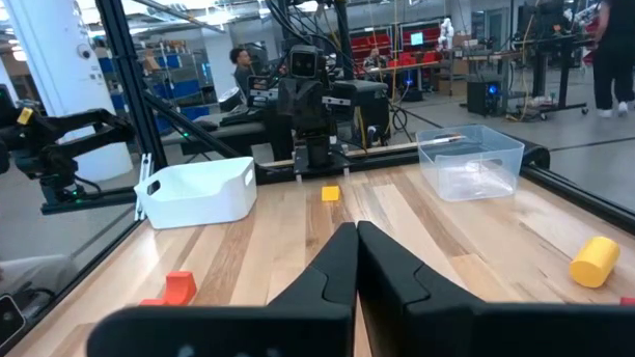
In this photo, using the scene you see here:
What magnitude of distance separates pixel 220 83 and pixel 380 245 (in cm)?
456.0

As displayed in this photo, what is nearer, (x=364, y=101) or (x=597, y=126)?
(x=364, y=101)

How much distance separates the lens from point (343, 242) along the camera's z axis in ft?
0.29

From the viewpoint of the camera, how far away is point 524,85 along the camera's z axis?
4.53 meters

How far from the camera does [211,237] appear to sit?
551mm

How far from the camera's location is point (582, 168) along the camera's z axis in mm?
2865

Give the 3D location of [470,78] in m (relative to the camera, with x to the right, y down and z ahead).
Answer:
(2.160, -1.411, 4.658)

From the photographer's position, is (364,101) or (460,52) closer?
(364,101)

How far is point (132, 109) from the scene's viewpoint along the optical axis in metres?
0.70

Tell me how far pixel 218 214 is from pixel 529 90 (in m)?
5.22

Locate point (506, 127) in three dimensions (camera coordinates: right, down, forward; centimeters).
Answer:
(256.4, -69.5, 445.1)

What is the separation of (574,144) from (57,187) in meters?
4.28

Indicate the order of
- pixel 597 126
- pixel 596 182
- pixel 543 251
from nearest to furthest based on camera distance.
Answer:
pixel 543 251, pixel 596 182, pixel 597 126

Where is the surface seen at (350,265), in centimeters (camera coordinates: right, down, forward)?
(0.7, 1.9, 7.3)

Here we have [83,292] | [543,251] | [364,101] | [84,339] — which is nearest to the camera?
[84,339]

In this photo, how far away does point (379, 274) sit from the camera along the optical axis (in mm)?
73

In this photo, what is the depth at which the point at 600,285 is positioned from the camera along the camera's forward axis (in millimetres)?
325

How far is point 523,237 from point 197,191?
577 millimetres

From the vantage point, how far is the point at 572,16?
398.2cm

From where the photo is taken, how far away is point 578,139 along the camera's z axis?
3.57 m

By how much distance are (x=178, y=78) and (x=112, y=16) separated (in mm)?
3907

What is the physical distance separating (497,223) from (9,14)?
4.12m

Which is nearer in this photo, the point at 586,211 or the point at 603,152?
the point at 586,211
